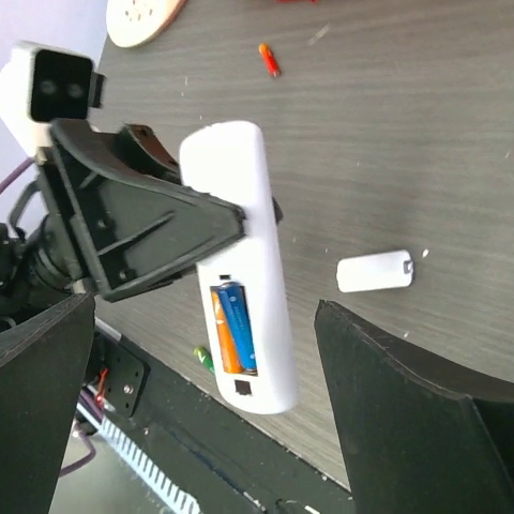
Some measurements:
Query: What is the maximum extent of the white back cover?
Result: 62 mm
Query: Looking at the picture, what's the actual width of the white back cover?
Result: 28 mm
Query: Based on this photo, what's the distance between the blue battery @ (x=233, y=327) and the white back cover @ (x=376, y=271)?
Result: 176 mm
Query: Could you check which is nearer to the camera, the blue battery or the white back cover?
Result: the blue battery
